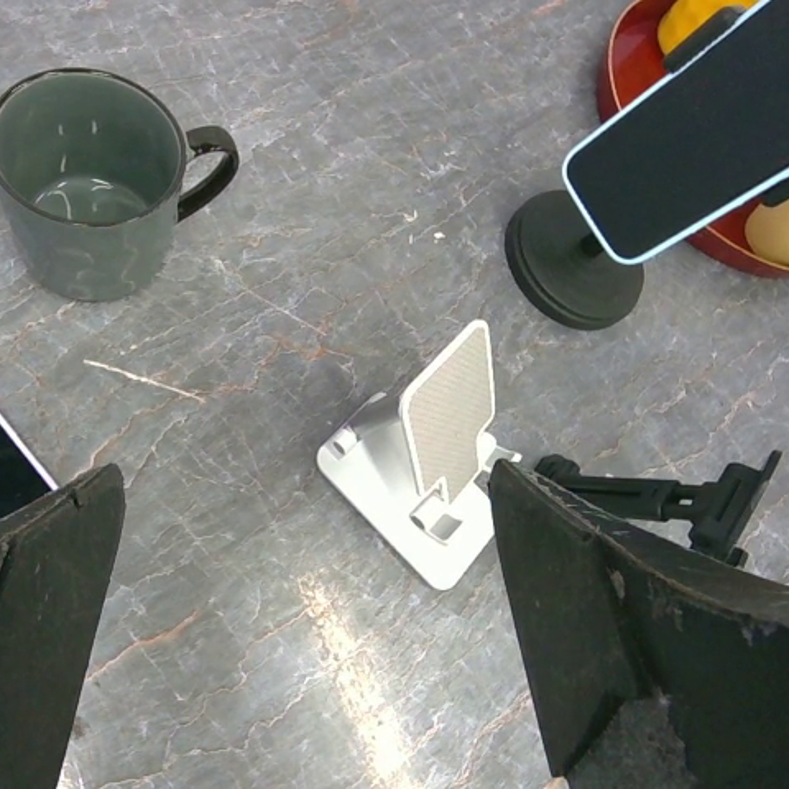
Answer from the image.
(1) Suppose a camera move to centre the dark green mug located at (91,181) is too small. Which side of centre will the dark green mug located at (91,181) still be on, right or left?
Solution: left
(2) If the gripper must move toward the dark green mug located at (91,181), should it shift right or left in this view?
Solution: left
